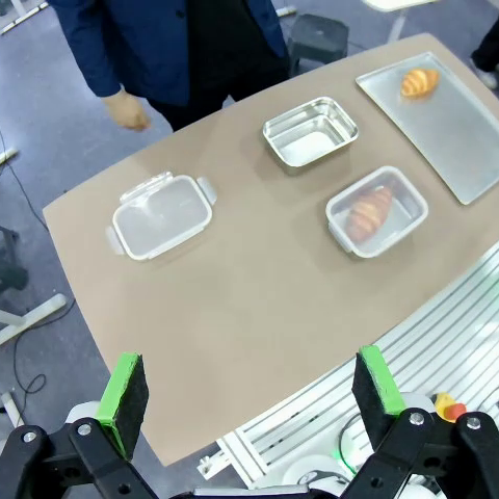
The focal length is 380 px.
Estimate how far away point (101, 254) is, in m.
0.718
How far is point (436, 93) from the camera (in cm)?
85.5
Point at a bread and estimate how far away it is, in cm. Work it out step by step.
Pixel: (369, 212)
Edge pixels: (355, 202), (382, 225)
Apparent size = sqrt((382 - 355)^2 + (225 - 202)^2) = 35 px
Physical size: about 7.0 cm
Distance = focal length * physical size / apparent size = 380 * 7.0 / 35 = 76.0 cm
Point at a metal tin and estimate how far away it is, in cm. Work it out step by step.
Pixel: (316, 129)
Edge pixels: (296, 108), (325, 155)
Apparent size = sqrt((325 - 296)^2 + (155 - 108)^2) = 55 px
Physical size: about 12.1 cm
Distance = focal length * physical size / apparent size = 380 * 12.1 / 55 = 83.6 cm
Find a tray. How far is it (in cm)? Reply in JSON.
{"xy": [460, 137], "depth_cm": 80.8}
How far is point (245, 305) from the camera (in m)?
0.687
